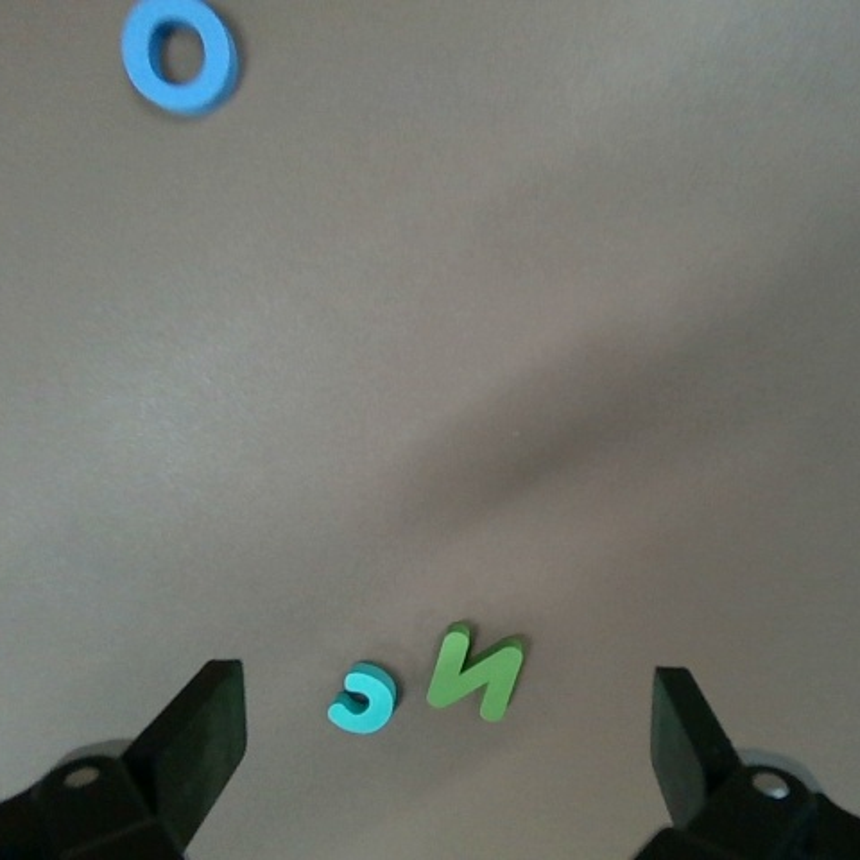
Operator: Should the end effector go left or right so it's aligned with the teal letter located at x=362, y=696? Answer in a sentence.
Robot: I'm going with left.
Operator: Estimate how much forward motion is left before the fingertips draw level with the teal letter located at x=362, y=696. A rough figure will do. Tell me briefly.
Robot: The teal letter located at x=362, y=696: 4 in.
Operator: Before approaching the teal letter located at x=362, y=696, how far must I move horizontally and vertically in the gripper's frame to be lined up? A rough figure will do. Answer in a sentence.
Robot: Shift 2 in to the left and 2 in down.
